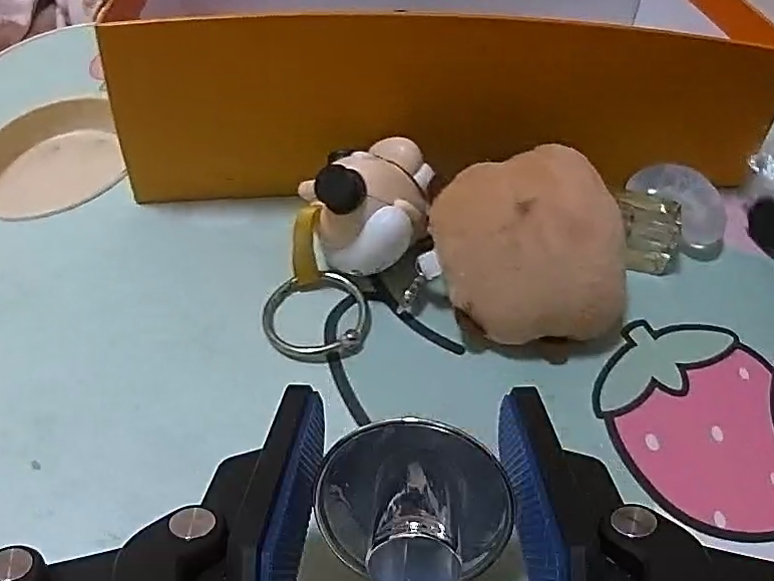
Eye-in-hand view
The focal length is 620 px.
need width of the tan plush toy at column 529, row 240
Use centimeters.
approximately 4.9 centimeters
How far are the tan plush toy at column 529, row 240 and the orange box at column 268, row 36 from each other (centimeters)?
approximately 8.7 centimeters
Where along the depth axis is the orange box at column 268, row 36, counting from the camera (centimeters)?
approximately 15.5 centimeters
